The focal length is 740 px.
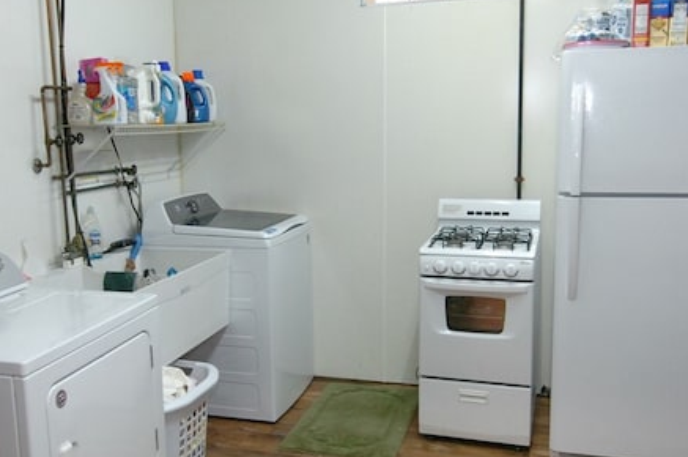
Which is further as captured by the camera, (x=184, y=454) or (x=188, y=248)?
(x=188, y=248)

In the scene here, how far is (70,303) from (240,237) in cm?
120

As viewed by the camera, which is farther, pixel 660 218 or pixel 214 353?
pixel 214 353

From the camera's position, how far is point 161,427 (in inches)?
91.2

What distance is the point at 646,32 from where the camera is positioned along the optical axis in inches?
113

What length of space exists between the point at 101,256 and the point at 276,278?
78cm

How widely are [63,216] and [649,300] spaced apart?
229 centimetres

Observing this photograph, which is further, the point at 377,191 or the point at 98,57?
the point at 377,191

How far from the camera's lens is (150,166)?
3.62 meters

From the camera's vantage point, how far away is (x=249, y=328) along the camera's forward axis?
3.33 metres

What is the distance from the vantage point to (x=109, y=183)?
3.23 metres

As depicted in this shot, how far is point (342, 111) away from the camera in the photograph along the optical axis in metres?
3.72

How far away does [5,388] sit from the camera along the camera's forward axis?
1.67 meters

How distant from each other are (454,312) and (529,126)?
3.25ft

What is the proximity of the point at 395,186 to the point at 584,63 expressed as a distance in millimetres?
1187

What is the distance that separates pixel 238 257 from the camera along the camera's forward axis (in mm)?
3303

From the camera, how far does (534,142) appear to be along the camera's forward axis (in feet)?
11.6

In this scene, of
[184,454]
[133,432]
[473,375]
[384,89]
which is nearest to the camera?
[133,432]

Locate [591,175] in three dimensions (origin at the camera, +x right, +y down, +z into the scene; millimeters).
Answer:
(917, -196, 2824)

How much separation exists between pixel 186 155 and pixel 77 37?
1.06 m

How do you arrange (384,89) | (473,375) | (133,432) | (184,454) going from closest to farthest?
1. (133,432)
2. (184,454)
3. (473,375)
4. (384,89)

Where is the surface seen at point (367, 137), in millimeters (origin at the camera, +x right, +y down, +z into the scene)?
(115, -454, 3718)

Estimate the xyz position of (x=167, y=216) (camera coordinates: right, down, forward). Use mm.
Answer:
(-819, -55, 3362)
